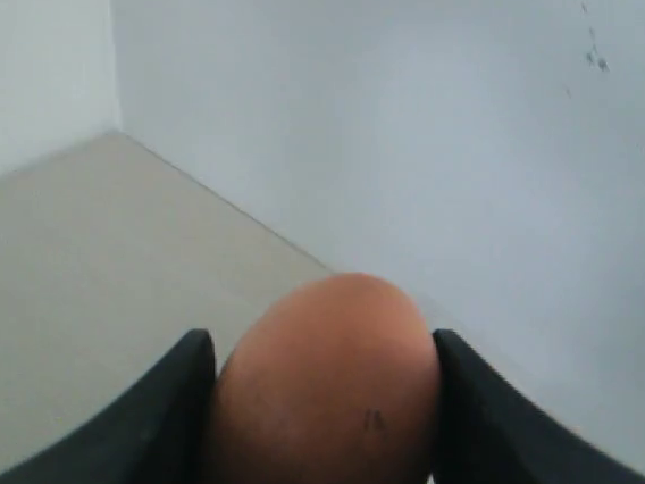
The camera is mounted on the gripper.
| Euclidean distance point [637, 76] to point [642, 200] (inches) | 3 |
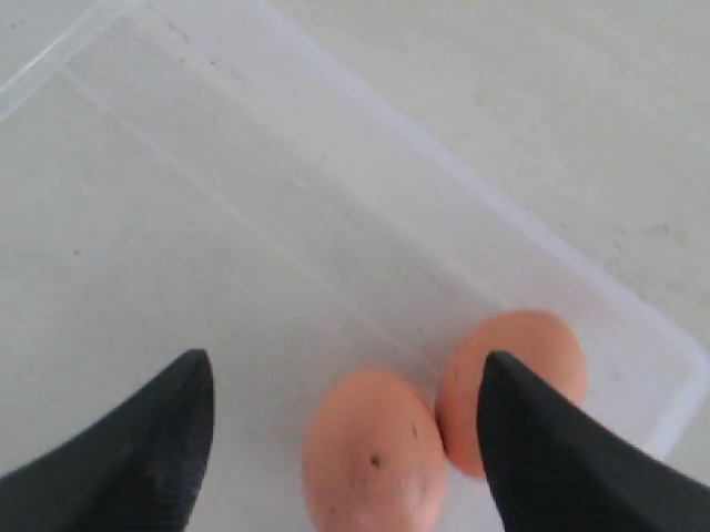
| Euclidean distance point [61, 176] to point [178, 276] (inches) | 2 |
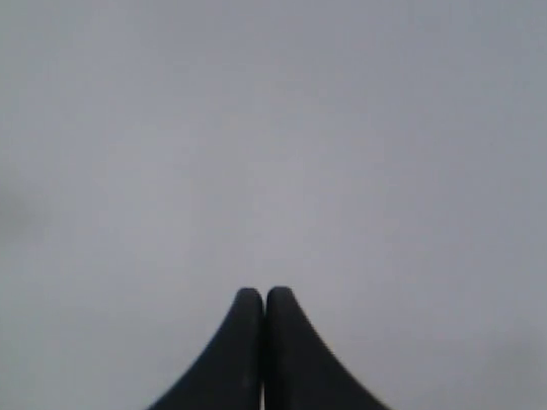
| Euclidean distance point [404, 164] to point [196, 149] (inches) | 10 |
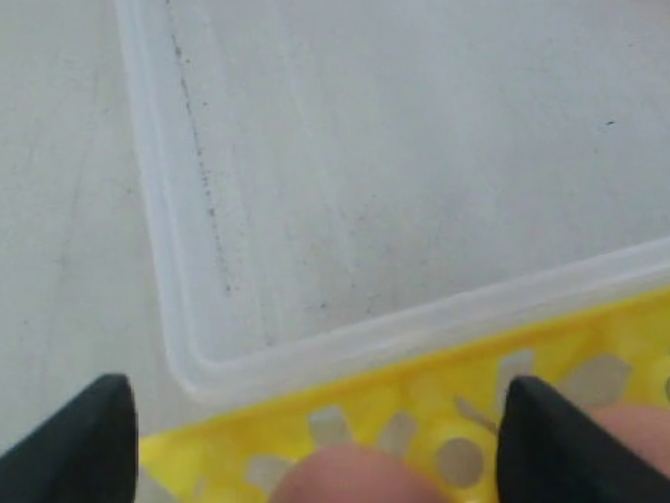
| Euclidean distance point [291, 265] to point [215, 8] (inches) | 5 |
